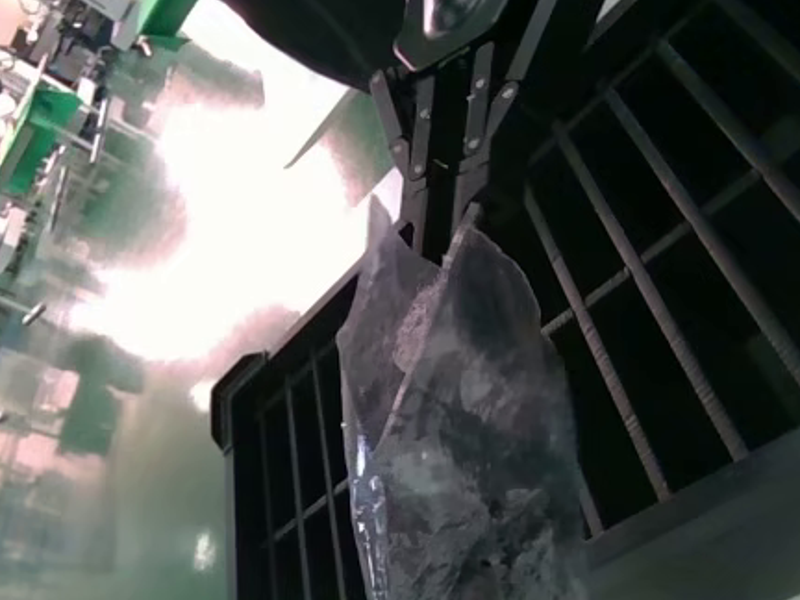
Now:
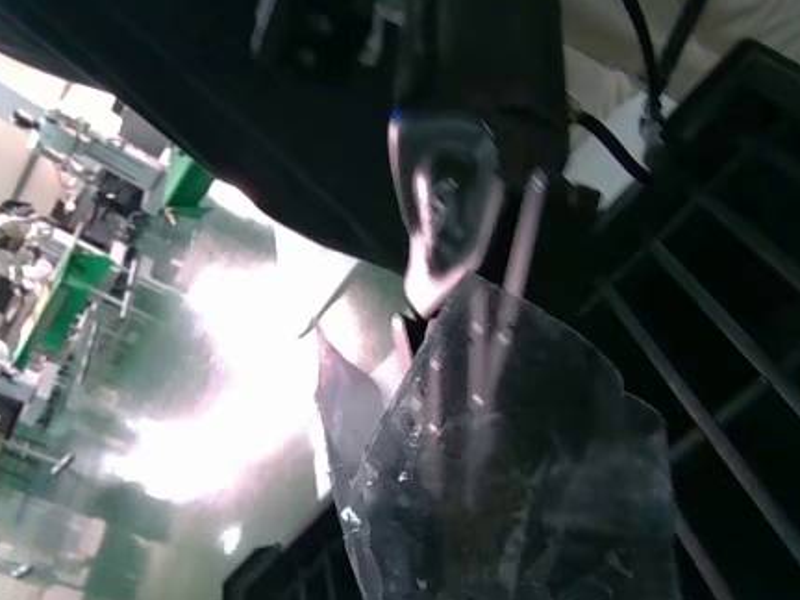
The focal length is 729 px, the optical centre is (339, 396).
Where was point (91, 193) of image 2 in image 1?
[56, 21]
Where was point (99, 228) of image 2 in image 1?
[64, 62]
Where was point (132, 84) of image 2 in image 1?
out of view
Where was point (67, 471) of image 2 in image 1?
[39, 321]
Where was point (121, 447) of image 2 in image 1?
[93, 299]
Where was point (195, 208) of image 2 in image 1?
[172, 38]
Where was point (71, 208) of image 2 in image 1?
[33, 38]
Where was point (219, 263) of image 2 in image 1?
[195, 107]
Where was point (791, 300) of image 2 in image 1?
[792, 95]
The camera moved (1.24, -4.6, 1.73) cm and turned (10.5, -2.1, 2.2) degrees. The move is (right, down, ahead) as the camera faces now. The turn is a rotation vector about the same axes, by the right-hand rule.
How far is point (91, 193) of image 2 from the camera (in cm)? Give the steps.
Same point in image 1: (56, 21)
Lens distortion: small
With the camera's turn undone = (56, 21) rotated by (-10.5, 2.1, -2.2) degrees = (94, 190)
Disparity in x = 94 - 91 = 3 px, too small to triangulate
Depth by eye ≈ 724.7 cm
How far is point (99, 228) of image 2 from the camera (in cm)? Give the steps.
Same point in image 1: (64, 62)
Lens distortion: small
With the camera's turn undone = (64, 62) rotated by (-10.5, 2.1, -2.2) degrees = (101, 225)
Disparity in y = 225 - 228 = -3 px, too small to triangulate
Depth by eye ≈ 727.3 cm
